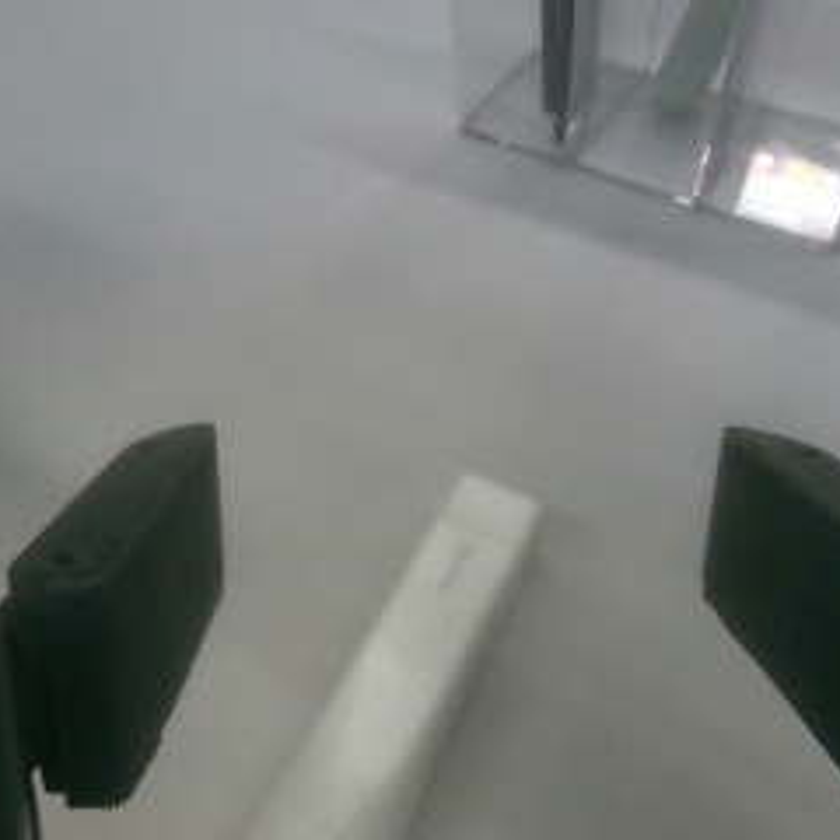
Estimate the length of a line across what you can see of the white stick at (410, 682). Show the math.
Physical span ≈ 2.0 cm
Opposite edges: (357, 651), (456, 710)
Span in the image = sqrt((456 - 357)^2 + (710 - 651)^2) = 115 px
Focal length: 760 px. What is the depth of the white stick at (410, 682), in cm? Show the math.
Depth = focal length * physical span / span in the image = 760 * 2.0 / 115 = 13.2 cm
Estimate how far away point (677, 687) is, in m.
0.148
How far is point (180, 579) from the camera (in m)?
0.080
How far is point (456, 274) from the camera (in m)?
0.218
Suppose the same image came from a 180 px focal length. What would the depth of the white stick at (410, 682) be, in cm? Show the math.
Depth = focal length * physical span / span in the image = 180 * 2.0 / 115 = 3.1 cm
